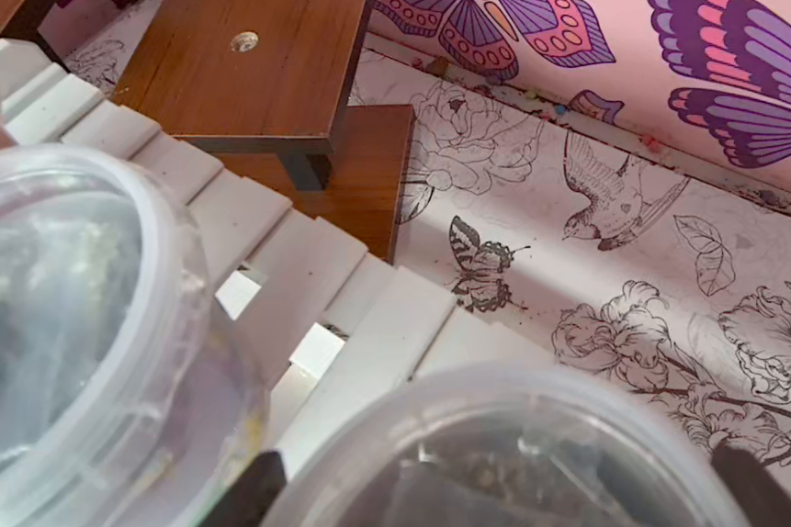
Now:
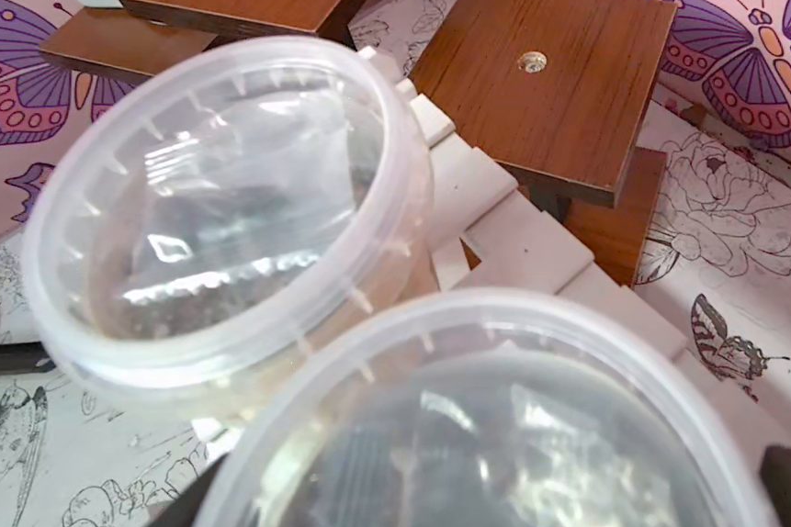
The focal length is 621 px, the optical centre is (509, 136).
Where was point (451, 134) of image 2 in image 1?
[103, 102]
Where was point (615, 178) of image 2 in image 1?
[327, 125]
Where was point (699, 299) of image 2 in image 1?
[454, 220]
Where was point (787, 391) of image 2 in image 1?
[530, 272]
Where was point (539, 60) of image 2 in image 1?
[251, 38]
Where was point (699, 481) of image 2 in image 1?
[131, 218]
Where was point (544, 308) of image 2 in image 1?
[38, 153]
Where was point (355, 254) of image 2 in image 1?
out of view
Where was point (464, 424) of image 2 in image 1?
out of view
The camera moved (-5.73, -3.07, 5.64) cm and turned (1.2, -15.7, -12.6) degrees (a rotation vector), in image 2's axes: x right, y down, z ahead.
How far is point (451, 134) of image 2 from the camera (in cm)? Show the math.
Match in image 1: (103, 102)
Lens distortion: small
Corrected for the turn = (103, 102) rotated by (-1.2, 15.7, 12.6) degrees = (326, 59)
Disparity in x = 326 - 451 = -125 px
Pixels from centre = 326 - 509 = -183 px
Depth = (focal length * move right - pixels from centre * move ahead) / disparity = (621 * (-5.73) - (-183) * 5.64) / (-125) = (-3558.33 - (-1032.12)) / (-125) = -2526.21 / (-125) = 20.2 cm
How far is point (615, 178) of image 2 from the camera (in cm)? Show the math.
Match in image 1: (327, 125)
Lens distortion: small
Corrected for the turn = (327, 125) rotated by (-1.2, 15.7, 12.6) degrees = (506, 119)
Disparity in x = 506 - 615 = -109 px
Pixels from centre = 506 - 509 = -3 px
Depth = (focal length * move right - pixels from centre * move ahead) / disparity = (621 * (-5.73) - (-3) * 5.64) / (-109) = (-3558.33 - (-16.92)) / (-109) = -3541.41 / (-109) = 32.5 cm
